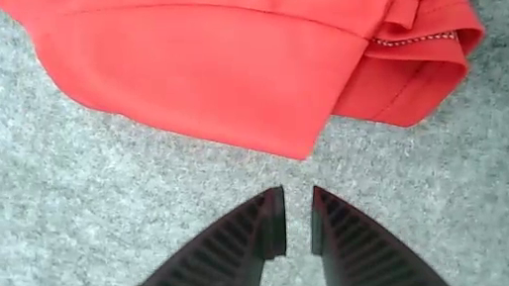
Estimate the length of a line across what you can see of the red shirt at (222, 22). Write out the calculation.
Actual size ≈ 17.9 cm
Edges: (20, 22), (478, 22)
Size in the image = 478 - 20 = 458 px
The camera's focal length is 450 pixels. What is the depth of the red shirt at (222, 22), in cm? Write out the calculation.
Depth = focal length · actual size / size in the image = 450 · 17.9 / 458 = 17.6 cm
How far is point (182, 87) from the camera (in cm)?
17.3
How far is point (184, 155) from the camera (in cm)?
21.2
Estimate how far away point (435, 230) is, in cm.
21.4
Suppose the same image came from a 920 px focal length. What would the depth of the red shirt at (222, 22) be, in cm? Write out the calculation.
Depth = focal length · actual size / size in the image = 920 · 17.9 / 458 = 36.0 cm
